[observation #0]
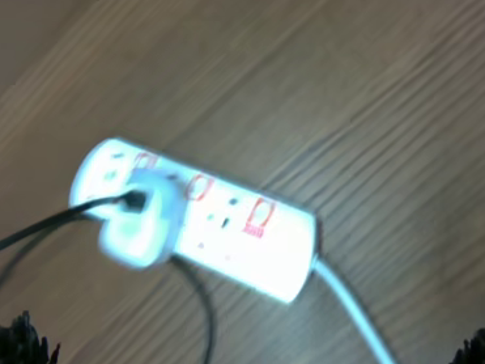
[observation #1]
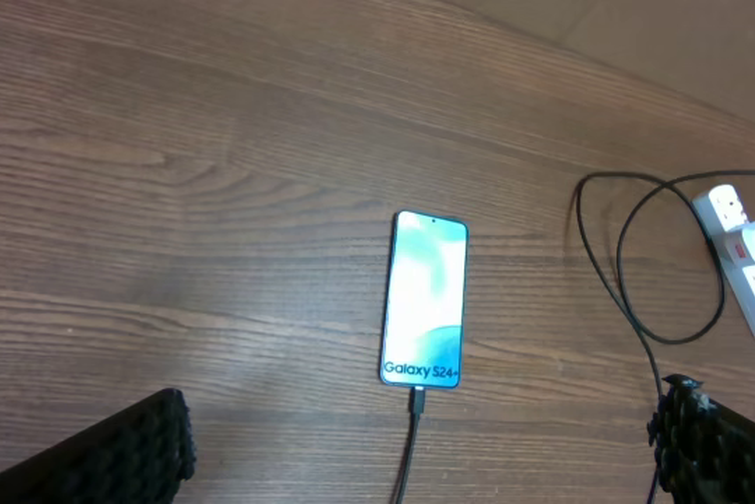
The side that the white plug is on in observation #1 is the right.
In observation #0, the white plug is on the left.
